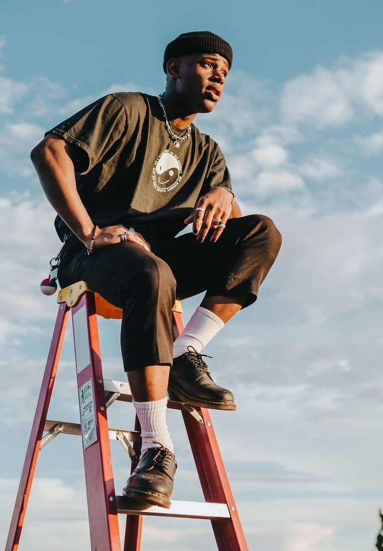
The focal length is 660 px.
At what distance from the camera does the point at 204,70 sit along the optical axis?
3412mm

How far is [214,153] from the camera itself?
378 centimetres

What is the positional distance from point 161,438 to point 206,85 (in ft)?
6.02

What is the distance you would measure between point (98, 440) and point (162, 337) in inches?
20.0

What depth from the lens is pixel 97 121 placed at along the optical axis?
3067 mm

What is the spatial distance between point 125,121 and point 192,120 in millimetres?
541

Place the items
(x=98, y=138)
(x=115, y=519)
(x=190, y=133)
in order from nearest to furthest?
(x=115, y=519)
(x=98, y=138)
(x=190, y=133)

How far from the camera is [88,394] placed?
9.61ft

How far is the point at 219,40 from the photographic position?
343 cm

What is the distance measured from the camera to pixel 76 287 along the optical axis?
3205 millimetres

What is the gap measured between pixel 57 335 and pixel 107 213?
2.27 feet

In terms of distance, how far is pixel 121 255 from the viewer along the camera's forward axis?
2801mm

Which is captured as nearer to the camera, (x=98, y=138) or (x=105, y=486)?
(x=105, y=486)

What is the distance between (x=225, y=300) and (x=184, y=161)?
89cm

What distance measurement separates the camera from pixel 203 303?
125 inches

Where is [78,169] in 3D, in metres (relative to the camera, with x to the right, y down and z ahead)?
(-0.53, -0.50, 3.06)

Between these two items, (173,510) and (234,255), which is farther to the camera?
(234,255)

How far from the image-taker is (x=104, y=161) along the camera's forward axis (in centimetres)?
328

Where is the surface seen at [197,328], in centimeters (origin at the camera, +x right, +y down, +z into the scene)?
(3, 25, 311)

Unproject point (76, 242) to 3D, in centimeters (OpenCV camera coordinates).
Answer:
(-59, -17, 334)

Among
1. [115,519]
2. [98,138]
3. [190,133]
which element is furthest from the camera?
[190,133]

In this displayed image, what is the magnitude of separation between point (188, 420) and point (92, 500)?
0.68 m

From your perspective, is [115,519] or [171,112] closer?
[115,519]
